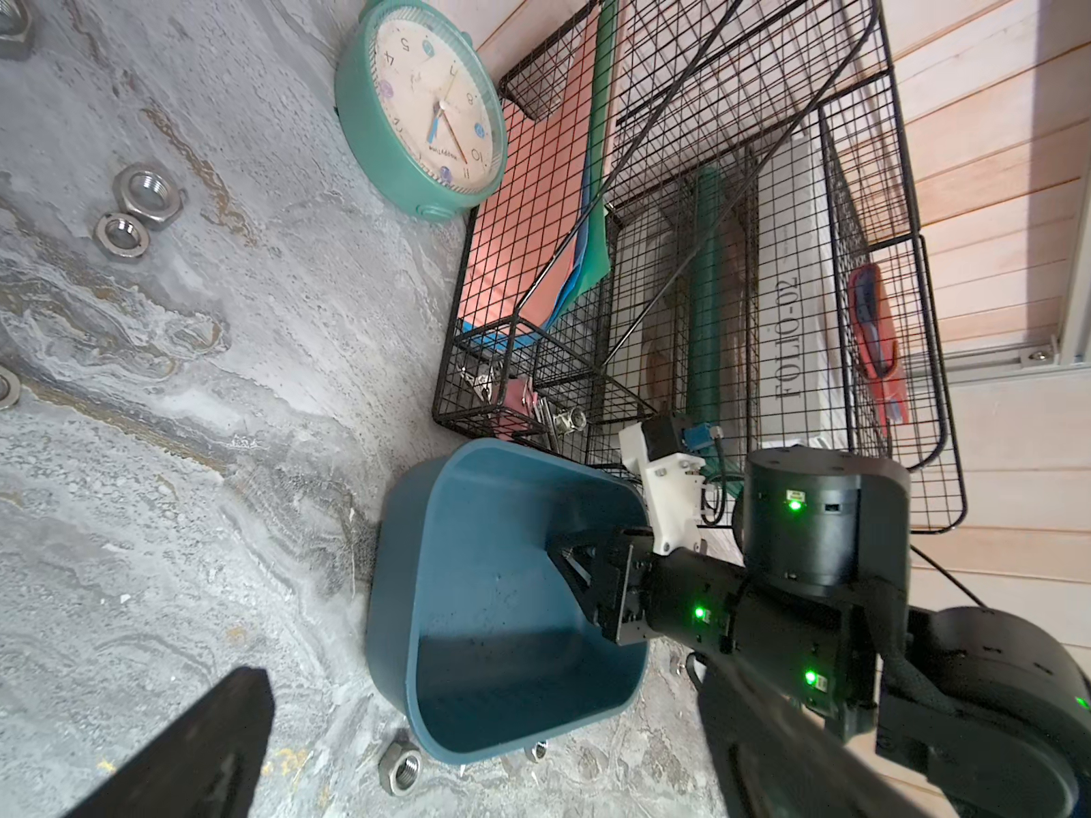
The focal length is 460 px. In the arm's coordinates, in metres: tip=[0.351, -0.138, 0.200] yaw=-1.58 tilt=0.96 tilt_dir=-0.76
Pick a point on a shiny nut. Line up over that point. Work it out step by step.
Shiny nut: pixel (118, 231)
Going straight down, the gripper lands at: (225, 579)
Offset right in the picture ≈ -0.058 m
Offset up in the picture ≈ 0.148 m
Picture right, in the arm's axes = (cos(yaw), sin(yaw)) = (cos(-1.58), sin(-1.58)) = (-0.009, -1.000)
Picture up, in the arm's axes = (-sin(yaw), cos(yaw)) = (1.000, -0.009)
Move = offset right × picture right + offset up × picture up = -0.058 × (-0.009, -1.000) + 0.148 × (1.000, -0.009) = (0.149, 0.057) m
Target = tip + move = (0.351, -0.138) + (0.149, 0.057) = (0.500, -0.081) m
Distance to move = √(0.149² + 0.057²) = 0.160 m
Lined up already (within 0.02 m)? 0.160 ≥ 0.02, so no
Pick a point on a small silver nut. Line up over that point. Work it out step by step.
Small silver nut: pixel (146, 191)
Going straight down, the gripper lands at: (225, 579)
Offset right in the picture ≈ -0.052 m
Offset up in the picture ≈ 0.167 m
Picture right, in the arm's axes = (cos(yaw), sin(yaw)) = (cos(-1.58), sin(-1.58)) = (-0.009, -1.000)
Picture up, in the arm's axes = (-sin(yaw), cos(yaw)) = (1.000, -0.009)
Move = offset right × picture right + offset up × picture up = -0.052 × (-0.009, -1.000) + 0.167 × (1.000, -0.009) = (0.167, 0.050) m
Target = tip + move = (0.351, -0.138) + (0.167, 0.050) = (0.518, -0.088) m
Distance to move = √(0.167² + 0.050²) = 0.174 m
Lined up already (within 0.02 m)? 0.174 ≥ 0.02, so no
